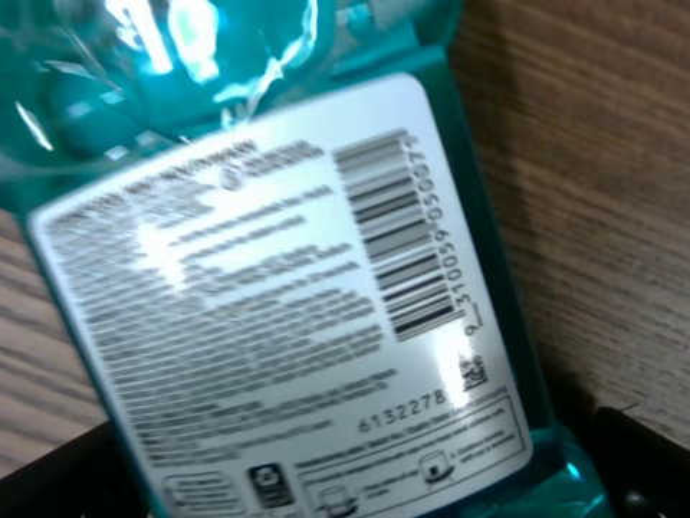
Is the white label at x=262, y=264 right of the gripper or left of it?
left

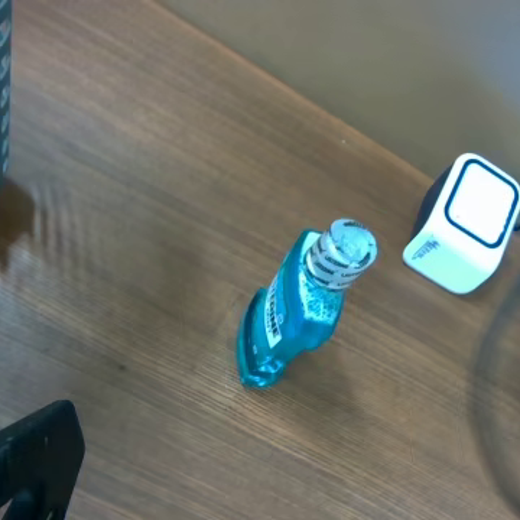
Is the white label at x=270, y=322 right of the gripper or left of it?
left

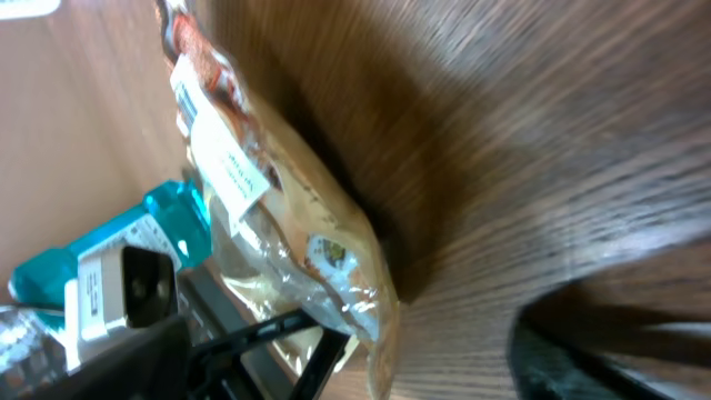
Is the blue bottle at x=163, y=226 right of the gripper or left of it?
left

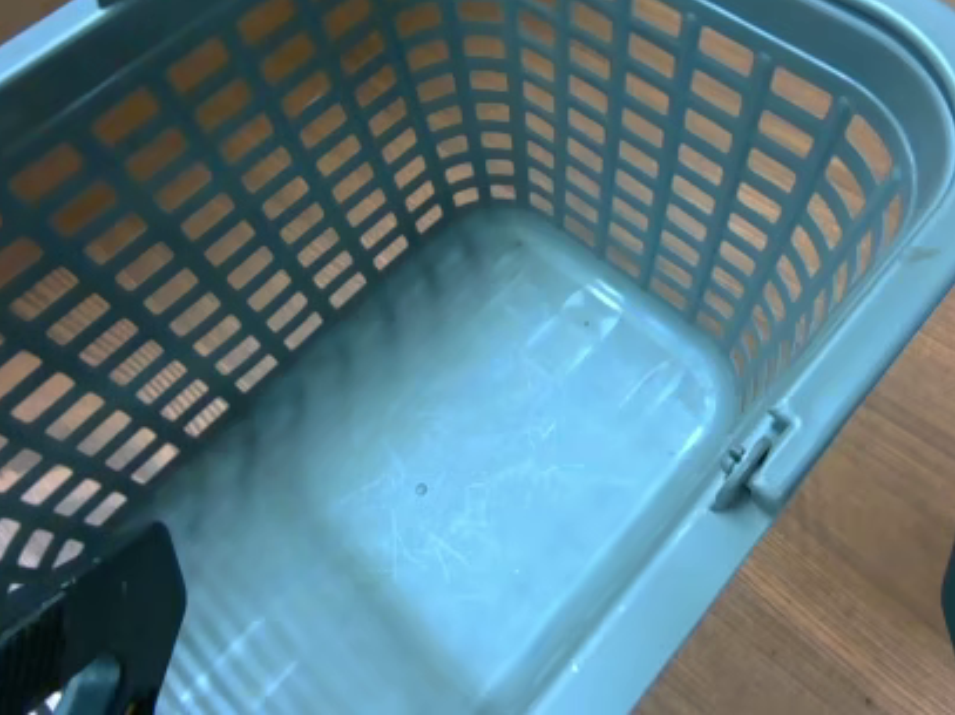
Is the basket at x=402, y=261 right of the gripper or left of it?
left

